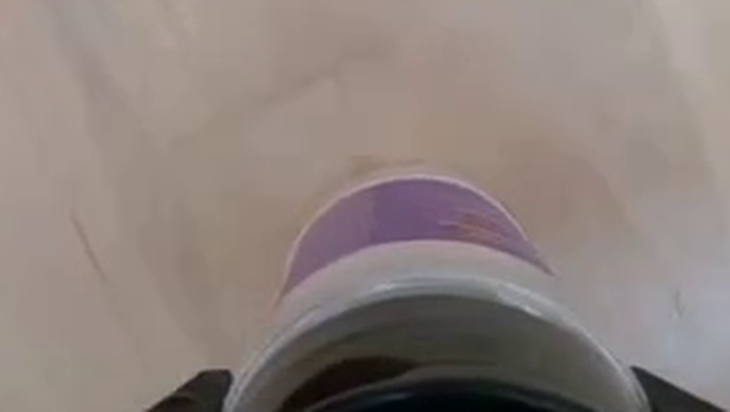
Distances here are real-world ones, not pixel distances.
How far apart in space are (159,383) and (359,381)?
12.7 cm

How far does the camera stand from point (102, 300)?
178mm

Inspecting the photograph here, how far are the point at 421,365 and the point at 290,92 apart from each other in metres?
0.113

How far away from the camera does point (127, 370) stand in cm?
18.0

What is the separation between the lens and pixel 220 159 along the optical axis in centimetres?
17.3

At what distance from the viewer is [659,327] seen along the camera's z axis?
0.590 feet

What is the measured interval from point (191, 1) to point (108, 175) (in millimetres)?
38

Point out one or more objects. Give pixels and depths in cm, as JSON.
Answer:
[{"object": "small dark-lidded jar", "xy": [405, 266], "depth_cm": 9.0}]

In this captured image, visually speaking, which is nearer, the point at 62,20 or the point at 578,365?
the point at 578,365

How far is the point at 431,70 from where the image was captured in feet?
0.562

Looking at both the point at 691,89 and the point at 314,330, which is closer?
the point at 314,330

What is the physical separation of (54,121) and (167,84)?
0.95 inches

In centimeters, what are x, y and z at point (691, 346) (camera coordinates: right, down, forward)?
(6.7, 2.9, 18.1)

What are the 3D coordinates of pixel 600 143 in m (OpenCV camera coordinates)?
(0.046, -0.012, 0.174)

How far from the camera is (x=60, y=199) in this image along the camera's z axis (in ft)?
0.572

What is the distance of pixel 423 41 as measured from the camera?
0.170 m

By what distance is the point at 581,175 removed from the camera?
0.574 feet
